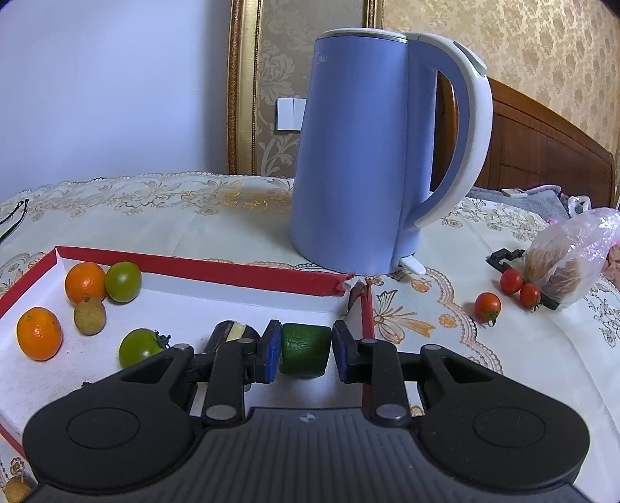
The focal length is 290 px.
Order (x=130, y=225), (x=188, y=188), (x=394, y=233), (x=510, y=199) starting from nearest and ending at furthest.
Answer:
(x=394, y=233), (x=130, y=225), (x=188, y=188), (x=510, y=199)

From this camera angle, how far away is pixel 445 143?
0.783 m

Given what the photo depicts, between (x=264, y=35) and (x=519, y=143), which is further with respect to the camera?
(x=519, y=143)

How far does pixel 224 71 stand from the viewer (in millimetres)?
678

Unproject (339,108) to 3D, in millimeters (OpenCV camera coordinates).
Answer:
(27, -125, 219)

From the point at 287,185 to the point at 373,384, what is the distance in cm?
44.7

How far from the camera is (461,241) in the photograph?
1.169ft

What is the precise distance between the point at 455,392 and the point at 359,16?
0.877 metres

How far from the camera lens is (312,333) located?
0.138 metres

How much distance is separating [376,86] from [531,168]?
3.657 ft

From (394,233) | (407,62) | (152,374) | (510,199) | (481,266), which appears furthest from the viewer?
(510,199)

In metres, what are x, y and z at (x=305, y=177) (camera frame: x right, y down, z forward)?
(-0.001, -0.077, 0.273)

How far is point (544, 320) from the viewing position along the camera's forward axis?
22.3cm

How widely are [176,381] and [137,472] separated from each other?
34 mm

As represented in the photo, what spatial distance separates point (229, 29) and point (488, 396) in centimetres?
83.6

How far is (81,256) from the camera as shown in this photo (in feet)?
0.758

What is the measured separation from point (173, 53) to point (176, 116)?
0.199m

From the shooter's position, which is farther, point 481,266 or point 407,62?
point 481,266

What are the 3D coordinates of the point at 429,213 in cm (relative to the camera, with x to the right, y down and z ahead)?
(10.3, -3.7, 22.6)

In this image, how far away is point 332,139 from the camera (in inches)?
9.17

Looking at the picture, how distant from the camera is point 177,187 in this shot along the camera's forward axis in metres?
0.463

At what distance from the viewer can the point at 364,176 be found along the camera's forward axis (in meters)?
0.235

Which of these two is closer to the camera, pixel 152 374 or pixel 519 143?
pixel 152 374
